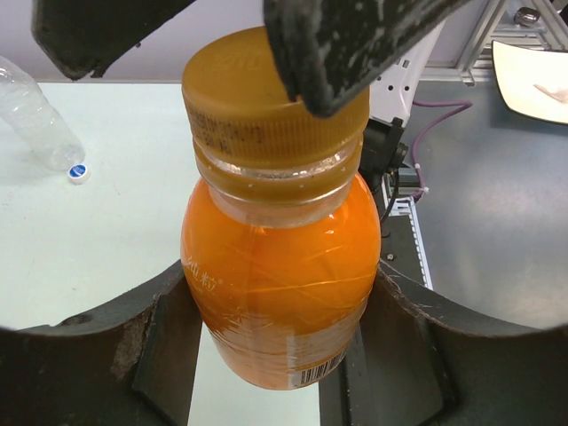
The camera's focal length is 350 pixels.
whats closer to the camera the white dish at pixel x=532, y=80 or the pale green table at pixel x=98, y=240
pale green table
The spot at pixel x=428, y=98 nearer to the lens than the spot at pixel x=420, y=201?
No
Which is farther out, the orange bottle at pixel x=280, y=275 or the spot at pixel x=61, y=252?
spot at pixel x=61, y=252
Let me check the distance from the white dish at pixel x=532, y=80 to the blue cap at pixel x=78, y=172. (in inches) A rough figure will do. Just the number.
33
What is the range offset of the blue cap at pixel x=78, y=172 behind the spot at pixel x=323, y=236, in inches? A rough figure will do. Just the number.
18
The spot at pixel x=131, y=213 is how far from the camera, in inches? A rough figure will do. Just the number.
21
